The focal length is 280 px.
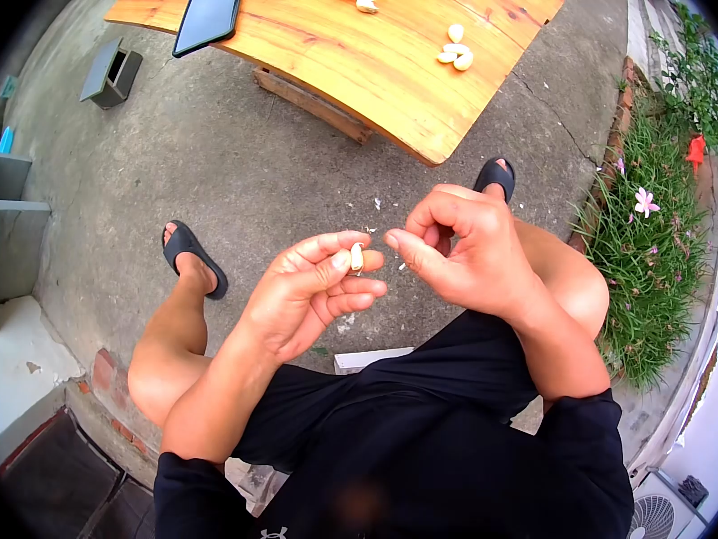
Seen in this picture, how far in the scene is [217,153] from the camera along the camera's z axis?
67.9 cm

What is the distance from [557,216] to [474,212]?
84.9 centimetres

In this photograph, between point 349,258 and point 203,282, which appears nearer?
point 349,258

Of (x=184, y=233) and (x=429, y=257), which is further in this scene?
(x=184, y=233)

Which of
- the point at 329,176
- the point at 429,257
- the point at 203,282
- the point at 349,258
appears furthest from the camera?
the point at 329,176

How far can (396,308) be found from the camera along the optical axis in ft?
2.52

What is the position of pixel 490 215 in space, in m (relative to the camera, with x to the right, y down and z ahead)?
(0.095, -0.039, 0.181)

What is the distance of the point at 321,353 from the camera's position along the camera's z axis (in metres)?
0.77

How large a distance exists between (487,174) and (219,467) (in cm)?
88.3

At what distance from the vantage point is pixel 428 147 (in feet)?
0.70

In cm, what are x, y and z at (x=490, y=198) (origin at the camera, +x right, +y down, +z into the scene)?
(10.2, -5.6, 19.4)

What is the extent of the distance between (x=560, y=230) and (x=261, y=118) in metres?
1.02

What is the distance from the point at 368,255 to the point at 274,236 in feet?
1.77

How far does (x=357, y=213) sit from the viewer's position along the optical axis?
72.8cm

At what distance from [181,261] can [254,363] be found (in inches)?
21.24

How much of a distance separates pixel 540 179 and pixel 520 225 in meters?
0.42

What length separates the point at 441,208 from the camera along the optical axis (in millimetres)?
197

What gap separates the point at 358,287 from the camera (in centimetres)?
25.7

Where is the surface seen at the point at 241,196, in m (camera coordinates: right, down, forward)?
(-0.328, -0.205, 0.704)

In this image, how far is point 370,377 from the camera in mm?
468

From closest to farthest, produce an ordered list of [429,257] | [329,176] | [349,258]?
[429,257] → [349,258] → [329,176]

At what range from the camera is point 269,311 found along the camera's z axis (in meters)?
0.23
